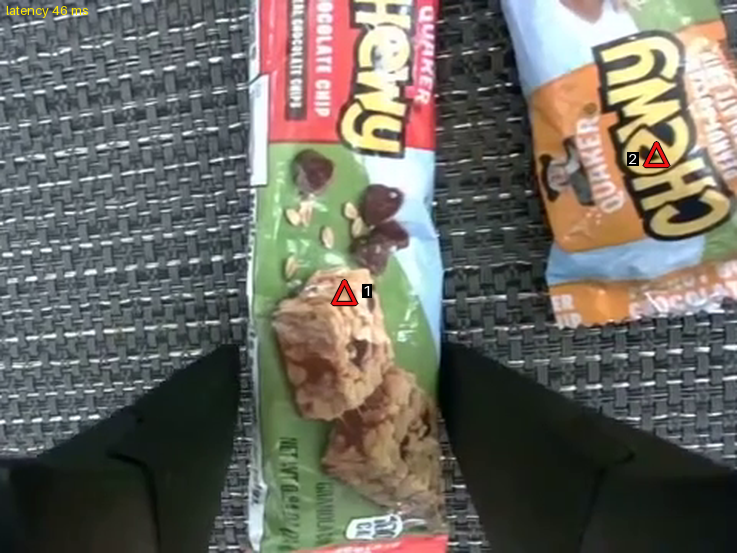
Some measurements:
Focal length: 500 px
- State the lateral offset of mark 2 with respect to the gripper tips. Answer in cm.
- 4.8cm to the right
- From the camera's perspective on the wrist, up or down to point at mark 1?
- up
